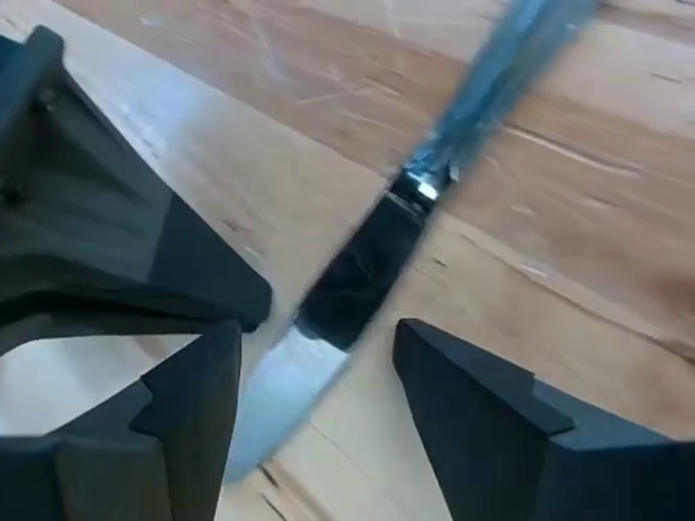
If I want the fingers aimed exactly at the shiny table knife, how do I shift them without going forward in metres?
left 0.006 / down 0.011
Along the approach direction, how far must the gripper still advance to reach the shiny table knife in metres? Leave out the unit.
0.007
